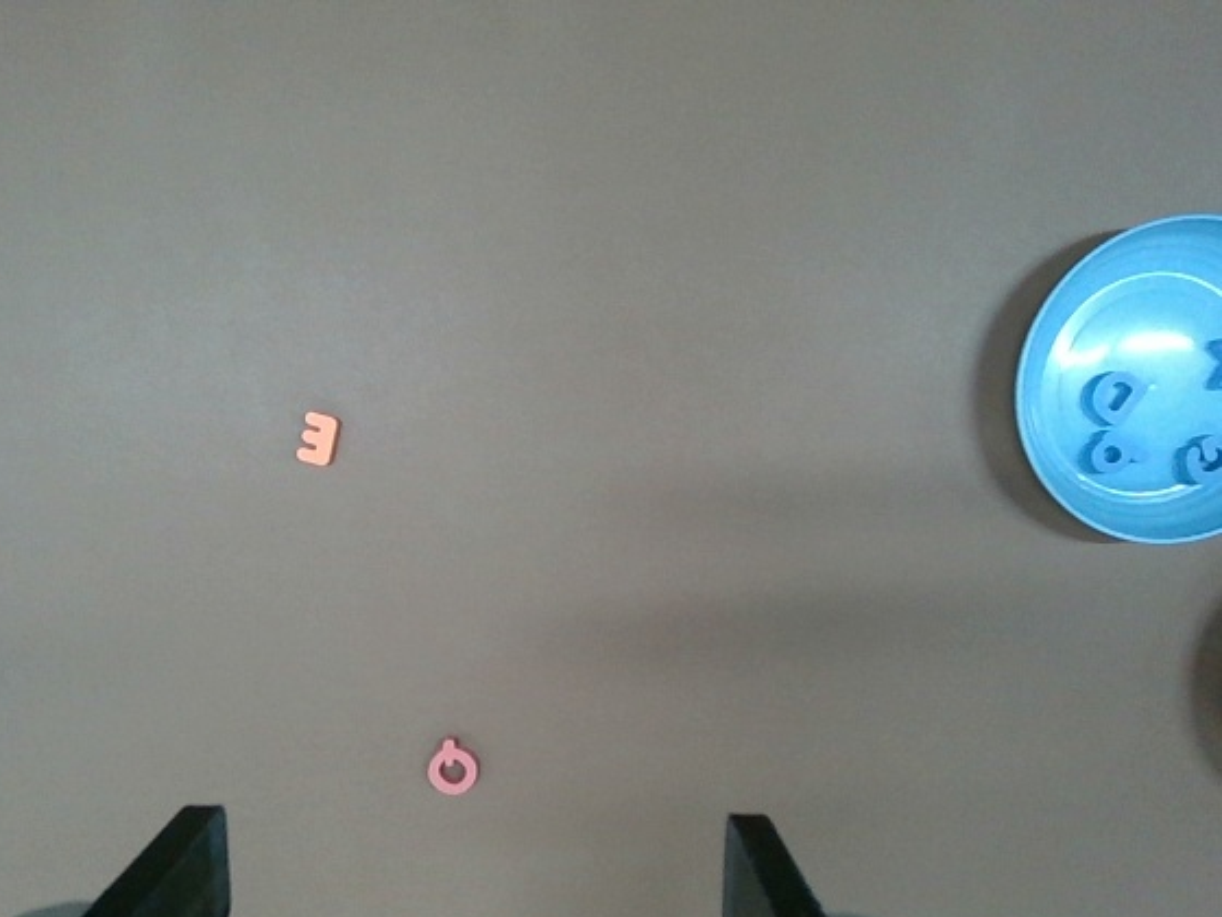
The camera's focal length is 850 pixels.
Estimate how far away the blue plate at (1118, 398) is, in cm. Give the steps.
Actual size ≈ 18.2 cm
Opposite edges: (1119, 236), (1119, 536)
Apparent size = 536 - 236 = 300 px
Depth = focal length · actual size / apparent size = 850 · 18.2 / 300 = 51.6 cm
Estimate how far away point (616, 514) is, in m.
0.551
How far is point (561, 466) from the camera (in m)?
0.547
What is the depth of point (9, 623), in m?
0.565
